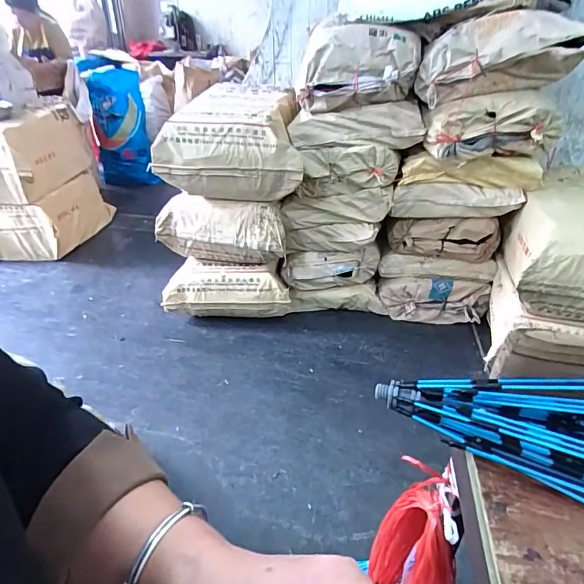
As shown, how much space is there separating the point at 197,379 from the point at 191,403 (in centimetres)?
9.3

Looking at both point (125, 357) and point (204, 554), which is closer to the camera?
point (204, 554)

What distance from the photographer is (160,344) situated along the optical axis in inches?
70.19

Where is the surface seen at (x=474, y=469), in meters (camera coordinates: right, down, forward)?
(0.143, 0.139, 0.333)

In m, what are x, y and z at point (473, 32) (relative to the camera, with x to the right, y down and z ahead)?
(0.571, -0.818, 1.333)

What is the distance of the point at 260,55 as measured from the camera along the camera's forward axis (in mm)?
2037

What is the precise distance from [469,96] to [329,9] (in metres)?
0.722

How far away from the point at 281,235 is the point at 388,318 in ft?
2.154

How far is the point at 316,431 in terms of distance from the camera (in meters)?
1.356

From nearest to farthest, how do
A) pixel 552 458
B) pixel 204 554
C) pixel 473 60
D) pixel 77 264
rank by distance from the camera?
pixel 204 554 → pixel 552 458 → pixel 473 60 → pixel 77 264

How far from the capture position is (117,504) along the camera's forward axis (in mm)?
241

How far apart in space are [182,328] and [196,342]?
0.123 m

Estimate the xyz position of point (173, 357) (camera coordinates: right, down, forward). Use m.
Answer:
(-0.476, 0.264, 1.710)

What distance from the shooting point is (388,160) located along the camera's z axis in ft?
5.150

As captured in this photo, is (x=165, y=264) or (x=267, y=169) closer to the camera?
(x=267, y=169)

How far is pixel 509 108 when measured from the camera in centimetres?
137.7

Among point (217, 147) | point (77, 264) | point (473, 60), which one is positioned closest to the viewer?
point (473, 60)

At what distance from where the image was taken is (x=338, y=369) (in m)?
1.605

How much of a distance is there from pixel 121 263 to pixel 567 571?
2675mm

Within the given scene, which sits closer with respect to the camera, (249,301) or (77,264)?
(249,301)

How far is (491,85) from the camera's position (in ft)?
4.552

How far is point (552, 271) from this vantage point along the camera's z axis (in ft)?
4.234

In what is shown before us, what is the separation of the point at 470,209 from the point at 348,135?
545 millimetres
